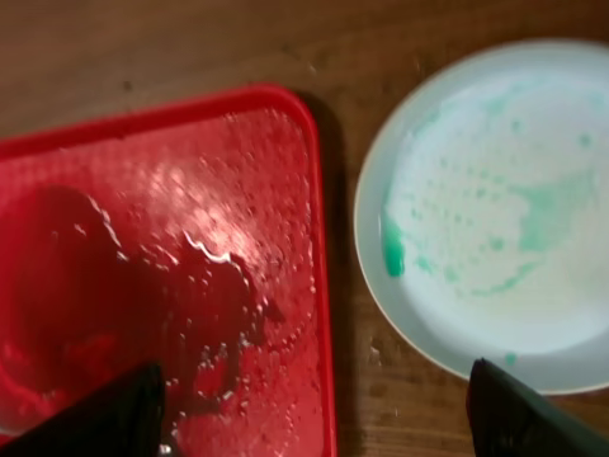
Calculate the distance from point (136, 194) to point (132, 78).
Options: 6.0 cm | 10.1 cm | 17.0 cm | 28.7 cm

10.1 cm

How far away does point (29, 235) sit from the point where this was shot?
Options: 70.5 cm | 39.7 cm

39.7 cm

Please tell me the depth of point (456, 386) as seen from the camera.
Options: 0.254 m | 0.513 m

0.254 m

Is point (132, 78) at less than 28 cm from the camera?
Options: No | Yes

No

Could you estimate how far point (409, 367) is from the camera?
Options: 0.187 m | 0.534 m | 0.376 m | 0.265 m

0.265 m

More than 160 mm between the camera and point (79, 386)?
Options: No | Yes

Yes

